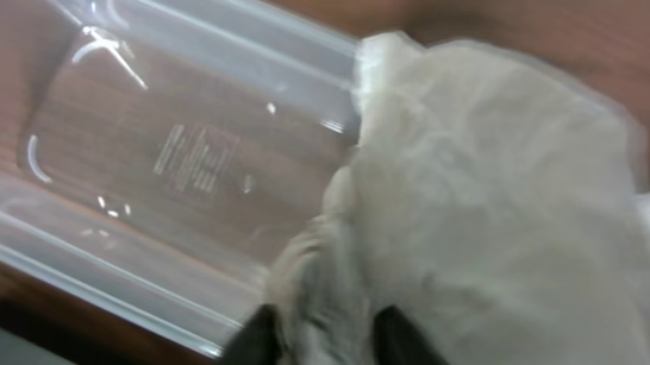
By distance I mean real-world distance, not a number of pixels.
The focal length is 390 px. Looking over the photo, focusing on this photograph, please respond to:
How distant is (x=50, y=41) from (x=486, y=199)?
30.4 centimetres

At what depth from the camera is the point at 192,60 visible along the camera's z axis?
0.255 m

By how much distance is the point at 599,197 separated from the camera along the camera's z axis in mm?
248

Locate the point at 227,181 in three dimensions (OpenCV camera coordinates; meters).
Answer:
(-0.062, -0.001, 0.246)

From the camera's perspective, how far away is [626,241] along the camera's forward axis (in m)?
0.243

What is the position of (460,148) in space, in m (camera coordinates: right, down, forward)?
(0.087, -0.022, 0.249)

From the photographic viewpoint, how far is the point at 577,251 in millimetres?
243

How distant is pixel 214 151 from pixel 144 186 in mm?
50

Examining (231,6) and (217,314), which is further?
(231,6)

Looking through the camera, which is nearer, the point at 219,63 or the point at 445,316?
the point at 445,316

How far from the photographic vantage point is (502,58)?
0.257 m

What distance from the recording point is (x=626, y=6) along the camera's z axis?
0.860ft

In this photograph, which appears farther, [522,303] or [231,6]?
[231,6]

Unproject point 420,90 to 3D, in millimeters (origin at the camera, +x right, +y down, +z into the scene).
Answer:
(63, -60, 253)

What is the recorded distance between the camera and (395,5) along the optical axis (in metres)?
0.261

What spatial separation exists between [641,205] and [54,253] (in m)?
0.374

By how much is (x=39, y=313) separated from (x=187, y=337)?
3.67 inches

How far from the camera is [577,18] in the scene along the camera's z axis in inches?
10.28

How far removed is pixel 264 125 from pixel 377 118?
0.073m

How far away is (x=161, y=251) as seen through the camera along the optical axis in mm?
241

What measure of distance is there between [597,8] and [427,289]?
222mm
